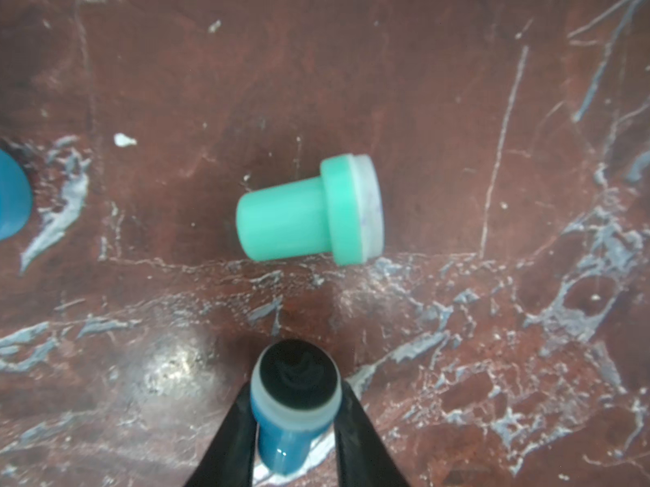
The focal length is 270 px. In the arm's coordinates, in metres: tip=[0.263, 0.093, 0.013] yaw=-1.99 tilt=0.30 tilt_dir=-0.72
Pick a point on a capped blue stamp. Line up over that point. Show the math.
Capped blue stamp: at (287, 447)
Where the gripper would land: (296, 395)
Gap right in the picture ≈ -0.004 m
Gap up in the picture ≈ 0.000 m
Picture right, in the arm's axes = (cos(yaw), sin(yaw)) = (cos(-1.99), sin(-1.99)) = (-0.407, -0.913)
Picture up, in the arm's axes = (-sin(yaw), cos(yaw)) = (0.913, -0.407)
Move = gap right × picture right + gap up × picture up = -0.004 × (-0.407, -0.913) + 0.000 × (0.913, -0.407) = (0.002, 0.004) m
New position = tip + move = (0.263, 0.093) + (0.002, 0.004) = (0.265, 0.097) m
Length of the move = √(0.002² + 0.004²) = 0.004 m
Lined up already (within 0.02 m)? 0.004 < 0.02, so yes
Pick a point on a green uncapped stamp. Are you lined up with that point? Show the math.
Green uncapped stamp: at (308, 211)
Where the gripper would land: (296, 395)
Gap right in the picture ≈ 0.000 m
Gap up in the picture ≈ 0.061 m
Picture right, in the arm's axes = (cos(yaw), sin(yaw)) = (cos(-1.99), sin(-1.99)) = (-0.407, -0.913)
Picture up, in the arm's axes = (-sin(yaw), cos(yaw)) = (0.913, -0.407)
Move = gap right × picture right + gap up × picture up = 0.000 × (-0.407, -0.913) + 0.061 × (0.913, -0.407) = (0.056, -0.025) m
New position = tip + move = (0.263, 0.093) + (0.056, -0.025) = (0.319, 0.068) m
Length of the move = √(0.056² + (-0.025)²) = 0.061 m
Lined up (within 0.02 m)? 0.061 ≥ 0.02, so no
